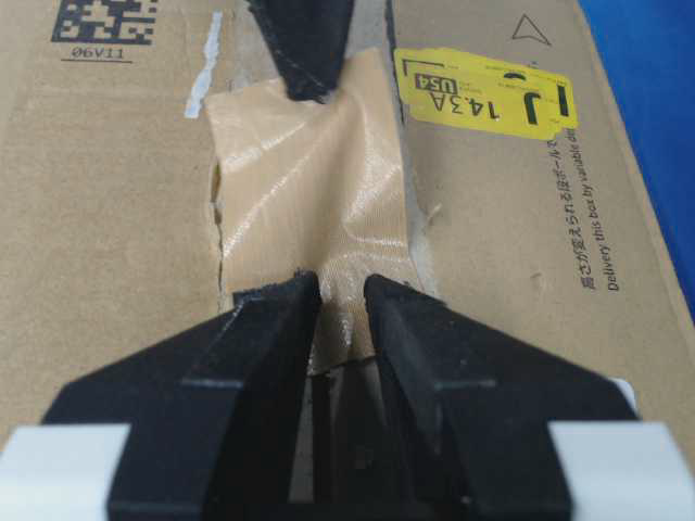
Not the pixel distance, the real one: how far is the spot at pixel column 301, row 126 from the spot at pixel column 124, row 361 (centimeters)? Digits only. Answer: 8.1
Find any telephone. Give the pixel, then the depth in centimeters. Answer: No telephone visible
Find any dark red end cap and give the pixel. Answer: Not in view
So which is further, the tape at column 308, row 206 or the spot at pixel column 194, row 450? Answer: tape at column 308, row 206
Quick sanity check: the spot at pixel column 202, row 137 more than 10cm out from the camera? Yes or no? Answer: Yes
